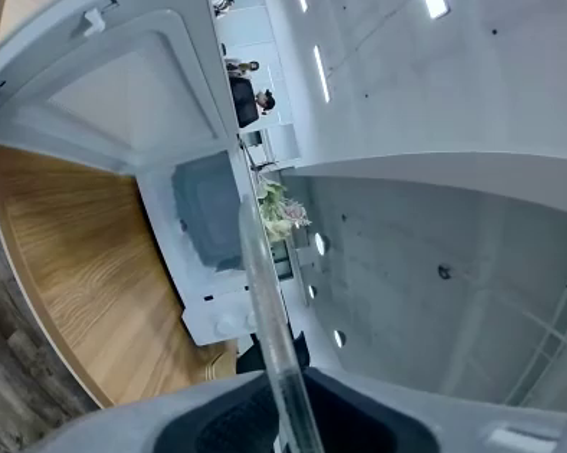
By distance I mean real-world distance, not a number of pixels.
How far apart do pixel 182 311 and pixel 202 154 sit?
1.218ft

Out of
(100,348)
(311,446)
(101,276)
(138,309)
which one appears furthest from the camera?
(138,309)

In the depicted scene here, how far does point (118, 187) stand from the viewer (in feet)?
1.180

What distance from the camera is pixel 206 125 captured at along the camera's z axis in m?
0.326

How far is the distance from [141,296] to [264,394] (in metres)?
0.371

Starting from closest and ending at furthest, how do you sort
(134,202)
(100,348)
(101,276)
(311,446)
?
(311,446) → (100,348) → (101,276) → (134,202)

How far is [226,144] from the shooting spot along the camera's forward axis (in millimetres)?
413

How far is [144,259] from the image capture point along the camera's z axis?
15.58 inches

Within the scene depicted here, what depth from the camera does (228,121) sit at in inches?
12.71

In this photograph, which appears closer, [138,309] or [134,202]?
[138,309]

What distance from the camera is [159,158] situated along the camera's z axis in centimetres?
39.8

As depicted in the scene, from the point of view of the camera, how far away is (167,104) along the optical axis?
0.240 metres

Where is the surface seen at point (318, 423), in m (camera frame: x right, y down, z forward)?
(0.017, 0.093, 0.077)

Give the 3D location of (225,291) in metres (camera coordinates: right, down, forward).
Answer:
(-0.138, 0.149, 0.482)

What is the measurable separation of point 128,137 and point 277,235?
1.194 feet

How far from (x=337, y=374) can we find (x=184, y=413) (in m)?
0.067

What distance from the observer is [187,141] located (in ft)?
1.202

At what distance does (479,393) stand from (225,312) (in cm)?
338.5

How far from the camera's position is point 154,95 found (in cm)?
21.5

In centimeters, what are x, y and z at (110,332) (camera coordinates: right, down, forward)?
(-25.1, 14.0, 23.9)

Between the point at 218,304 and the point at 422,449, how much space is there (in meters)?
0.488

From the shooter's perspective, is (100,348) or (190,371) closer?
(100,348)

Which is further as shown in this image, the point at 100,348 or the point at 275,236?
the point at 275,236
